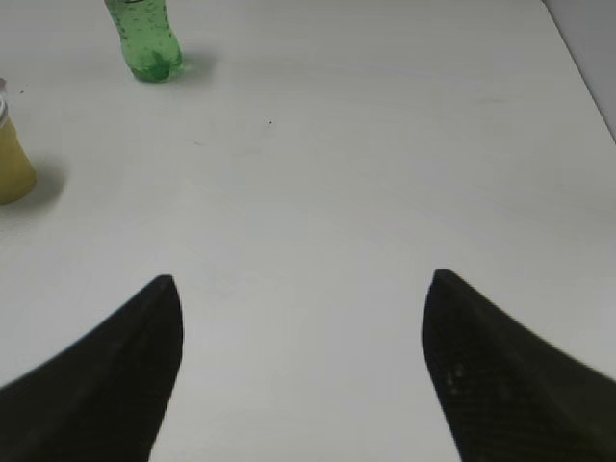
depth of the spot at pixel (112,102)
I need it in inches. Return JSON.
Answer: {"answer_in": 19.3}
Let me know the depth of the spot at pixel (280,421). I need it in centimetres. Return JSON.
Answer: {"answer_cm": 30.4}
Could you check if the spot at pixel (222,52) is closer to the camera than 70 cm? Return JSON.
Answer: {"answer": true}
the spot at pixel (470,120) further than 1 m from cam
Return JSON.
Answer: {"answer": false}
